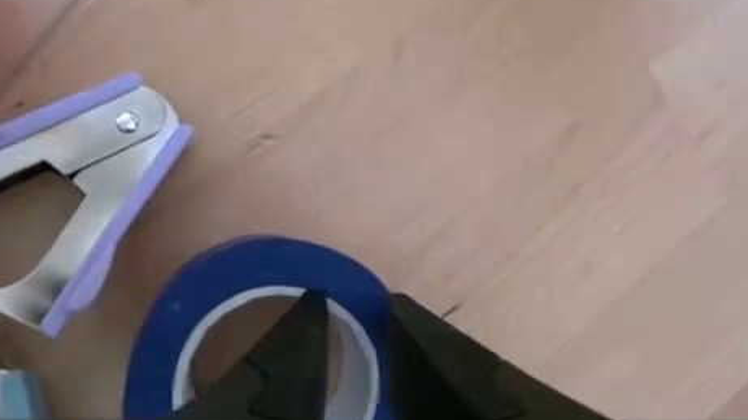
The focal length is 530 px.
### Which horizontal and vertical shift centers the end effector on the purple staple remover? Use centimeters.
left 5.0, then up 3.6

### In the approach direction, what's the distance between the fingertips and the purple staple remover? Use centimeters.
0.7

